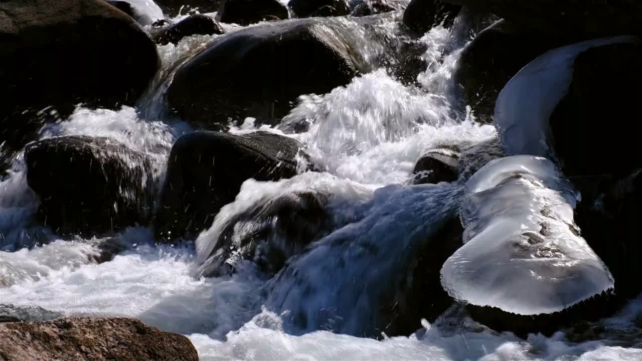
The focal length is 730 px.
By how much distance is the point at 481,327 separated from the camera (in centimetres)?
361

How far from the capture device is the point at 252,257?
16.3ft

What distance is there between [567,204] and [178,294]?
241 cm

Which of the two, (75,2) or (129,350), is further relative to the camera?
(75,2)

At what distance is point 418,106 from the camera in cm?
720

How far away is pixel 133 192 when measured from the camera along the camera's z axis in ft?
20.3

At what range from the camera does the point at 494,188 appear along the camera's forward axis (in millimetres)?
3869

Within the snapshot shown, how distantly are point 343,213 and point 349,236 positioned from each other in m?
0.55

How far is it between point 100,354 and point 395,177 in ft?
11.9

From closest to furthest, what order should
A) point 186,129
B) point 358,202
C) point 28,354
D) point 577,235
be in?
1. point 28,354
2. point 577,235
3. point 358,202
4. point 186,129

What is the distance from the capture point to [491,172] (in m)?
4.17

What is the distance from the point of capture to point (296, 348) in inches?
137

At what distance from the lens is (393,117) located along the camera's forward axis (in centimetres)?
700

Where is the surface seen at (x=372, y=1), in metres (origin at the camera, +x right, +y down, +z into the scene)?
(0.74, -2.55, 10.43)

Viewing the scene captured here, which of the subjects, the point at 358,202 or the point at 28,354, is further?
the point at 358,202

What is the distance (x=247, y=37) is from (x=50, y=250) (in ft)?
10.4

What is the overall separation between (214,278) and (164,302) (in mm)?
534

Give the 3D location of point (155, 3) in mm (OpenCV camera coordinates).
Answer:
(-2948, -3153, 13055)

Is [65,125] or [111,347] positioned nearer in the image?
[111,347]

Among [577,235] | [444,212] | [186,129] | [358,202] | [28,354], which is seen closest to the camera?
[28,354]

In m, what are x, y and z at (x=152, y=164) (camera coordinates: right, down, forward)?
(-1.47, -0.14, 6.40)

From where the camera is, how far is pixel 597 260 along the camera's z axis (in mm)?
2988

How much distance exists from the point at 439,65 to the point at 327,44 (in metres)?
1.35
